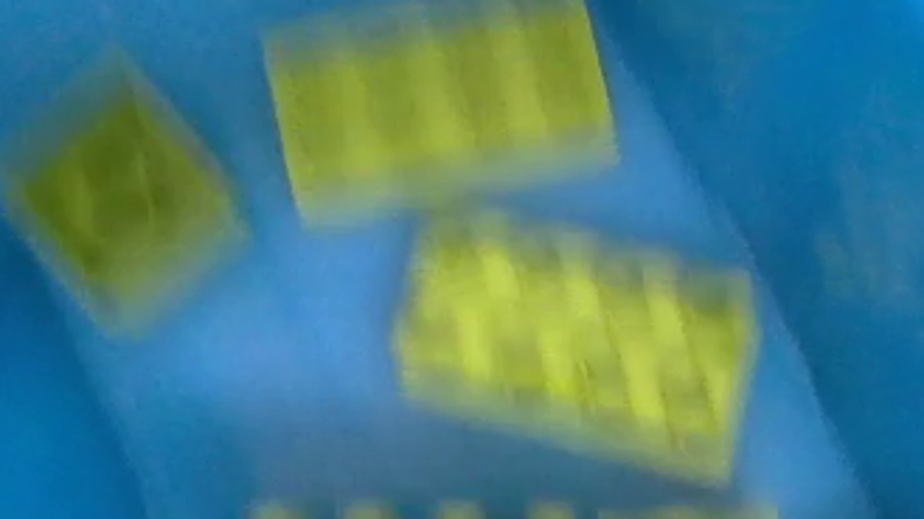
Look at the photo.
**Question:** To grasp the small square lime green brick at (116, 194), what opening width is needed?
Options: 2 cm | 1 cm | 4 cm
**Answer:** 4 cm

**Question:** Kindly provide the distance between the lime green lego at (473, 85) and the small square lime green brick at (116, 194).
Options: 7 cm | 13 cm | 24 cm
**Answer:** 7 cm

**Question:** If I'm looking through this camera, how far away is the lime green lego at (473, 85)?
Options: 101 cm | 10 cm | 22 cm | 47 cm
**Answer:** 22 cm

